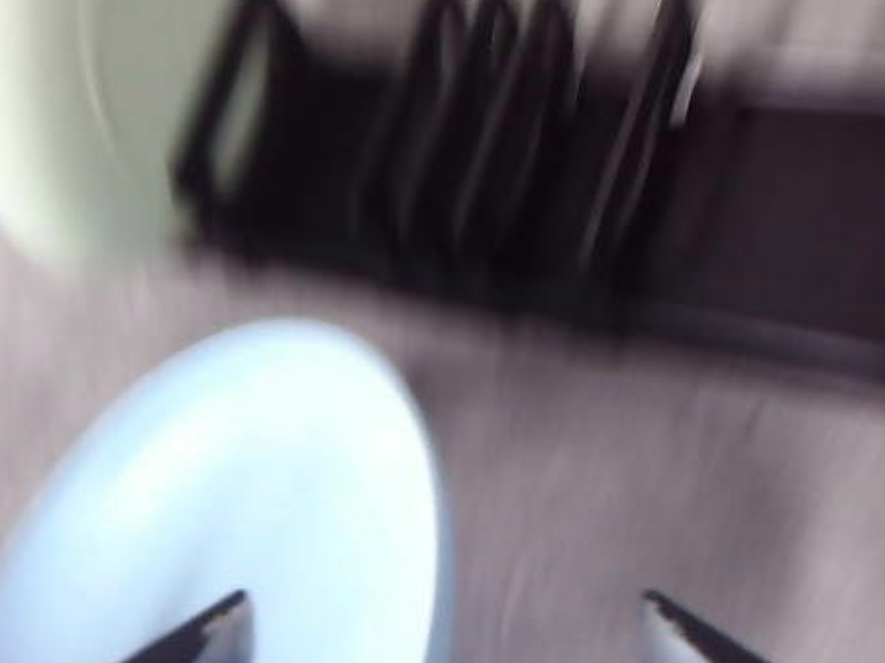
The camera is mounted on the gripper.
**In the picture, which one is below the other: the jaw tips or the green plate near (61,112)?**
the jaw tips

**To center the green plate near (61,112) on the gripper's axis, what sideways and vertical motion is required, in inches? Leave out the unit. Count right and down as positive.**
-5, -3

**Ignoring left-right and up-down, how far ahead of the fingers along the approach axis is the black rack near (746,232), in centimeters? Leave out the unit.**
24

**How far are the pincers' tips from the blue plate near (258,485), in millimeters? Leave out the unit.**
225

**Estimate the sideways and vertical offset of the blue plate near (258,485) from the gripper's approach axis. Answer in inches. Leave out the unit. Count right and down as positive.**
-3, 3

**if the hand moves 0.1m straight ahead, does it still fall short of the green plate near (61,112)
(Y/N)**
Y

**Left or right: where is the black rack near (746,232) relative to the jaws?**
right

